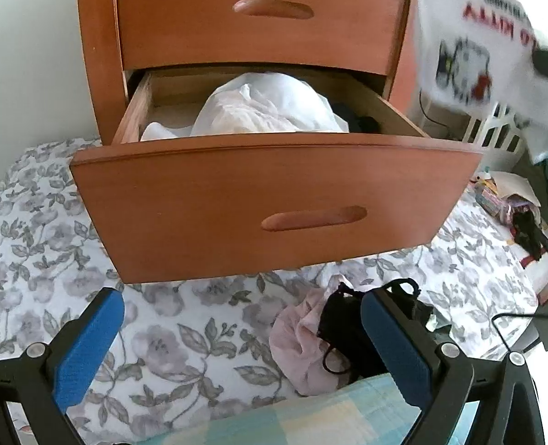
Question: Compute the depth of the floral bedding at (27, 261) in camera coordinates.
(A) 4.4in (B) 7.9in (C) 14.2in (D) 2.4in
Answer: C

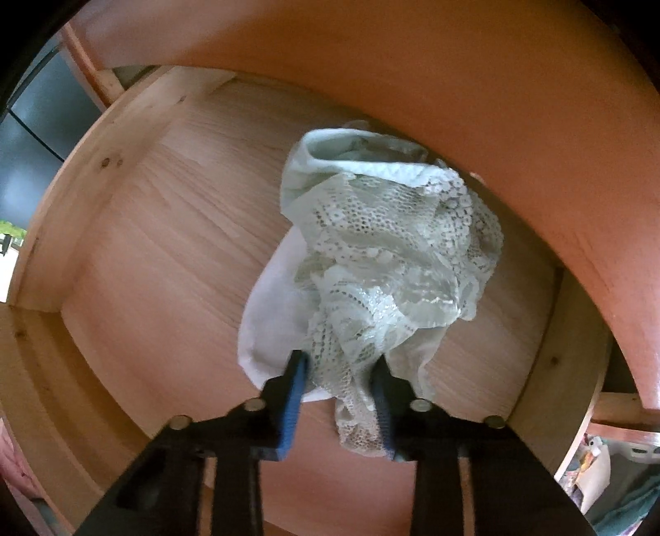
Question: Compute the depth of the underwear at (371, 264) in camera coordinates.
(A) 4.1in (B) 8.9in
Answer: A

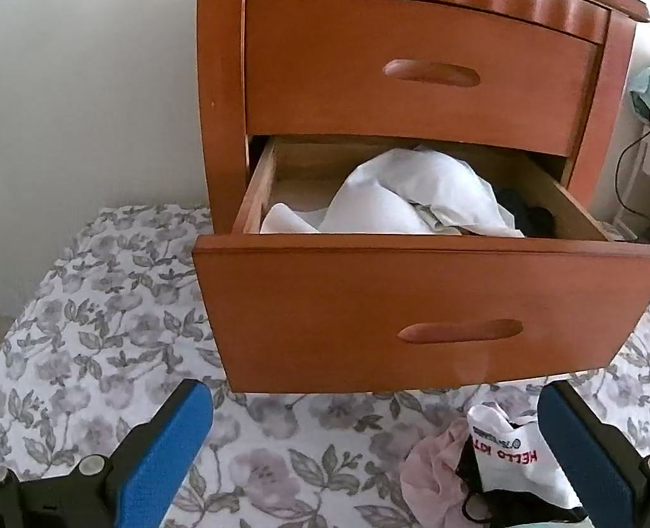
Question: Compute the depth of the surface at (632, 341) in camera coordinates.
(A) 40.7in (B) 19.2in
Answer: B

